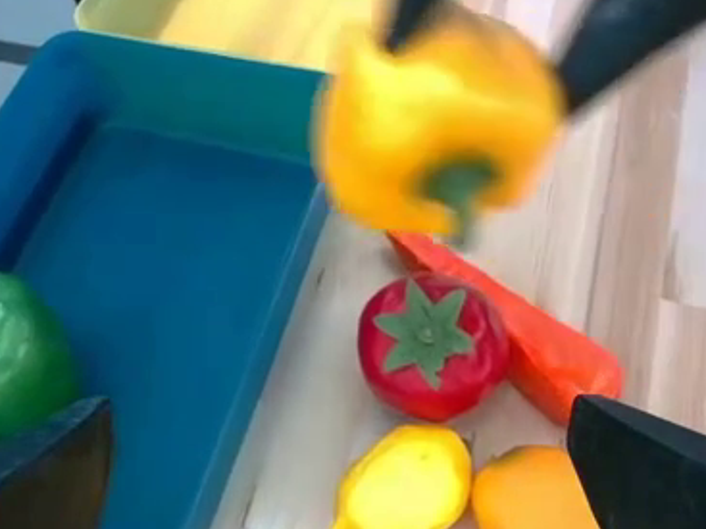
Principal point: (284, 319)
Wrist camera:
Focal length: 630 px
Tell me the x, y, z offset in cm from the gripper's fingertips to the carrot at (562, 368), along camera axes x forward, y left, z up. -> [17.6, -11.8, -0.3]
